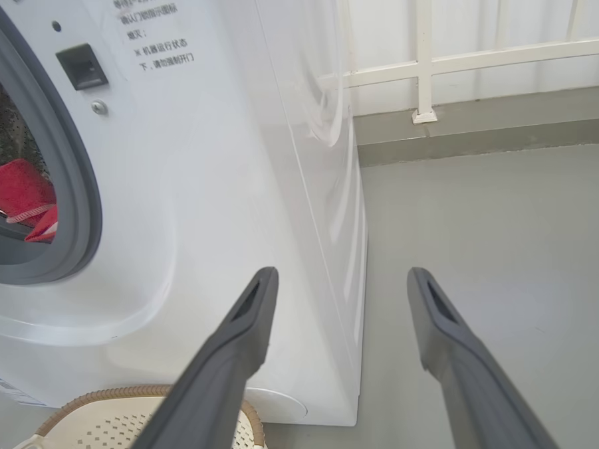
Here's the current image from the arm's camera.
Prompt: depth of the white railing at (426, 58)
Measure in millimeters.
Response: 787 millimeters.

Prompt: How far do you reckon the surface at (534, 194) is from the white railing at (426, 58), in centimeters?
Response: 42 centimeters.

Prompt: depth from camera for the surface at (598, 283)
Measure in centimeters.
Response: 47 centimeters.

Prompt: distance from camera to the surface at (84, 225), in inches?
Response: 10 inches.

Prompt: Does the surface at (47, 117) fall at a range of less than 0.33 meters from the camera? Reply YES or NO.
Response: YES.

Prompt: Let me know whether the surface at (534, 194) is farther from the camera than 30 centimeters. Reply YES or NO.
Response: YES.

